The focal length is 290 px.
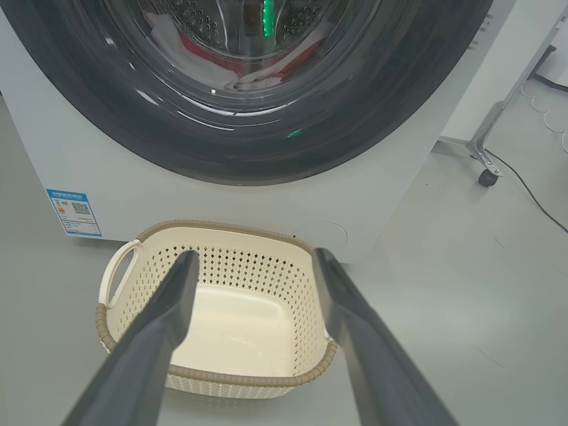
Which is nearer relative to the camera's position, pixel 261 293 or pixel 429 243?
pixel 261 293

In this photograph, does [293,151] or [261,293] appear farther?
[261,293]

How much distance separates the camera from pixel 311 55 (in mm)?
328

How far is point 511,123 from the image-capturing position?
1458 millimetres

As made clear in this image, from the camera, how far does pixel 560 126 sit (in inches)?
63.11

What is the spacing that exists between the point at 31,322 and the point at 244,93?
16.98 inches

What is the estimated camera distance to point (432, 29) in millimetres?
267

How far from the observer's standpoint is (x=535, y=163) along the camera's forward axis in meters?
1.173

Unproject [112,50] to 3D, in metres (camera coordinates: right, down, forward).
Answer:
(-0.171, -0.163, 0.267)

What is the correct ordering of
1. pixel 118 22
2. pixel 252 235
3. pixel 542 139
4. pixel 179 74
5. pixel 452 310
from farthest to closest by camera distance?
pixel 542 139, pixel 452 310, pixel 252 235, pixel 179 74, pixel 118 22

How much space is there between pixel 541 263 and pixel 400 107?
0.700 meters

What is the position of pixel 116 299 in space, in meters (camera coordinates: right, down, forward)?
(-0.189, 0.099, 0.310)

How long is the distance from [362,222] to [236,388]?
11.83 inches

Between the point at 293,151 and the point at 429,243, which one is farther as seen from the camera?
the point at 429,243

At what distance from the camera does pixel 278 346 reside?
16.65 inches

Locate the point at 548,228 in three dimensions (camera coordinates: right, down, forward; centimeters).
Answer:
(73.5, 4.3, 86.7)

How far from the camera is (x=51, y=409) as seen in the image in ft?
1.003

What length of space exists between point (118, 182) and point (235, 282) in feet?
0.754

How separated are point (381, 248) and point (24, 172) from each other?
0.802 meters

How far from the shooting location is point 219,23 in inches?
13.03

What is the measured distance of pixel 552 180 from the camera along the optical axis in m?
1.101

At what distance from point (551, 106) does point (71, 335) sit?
258.0cm

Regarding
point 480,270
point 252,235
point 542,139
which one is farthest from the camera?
point 542,139
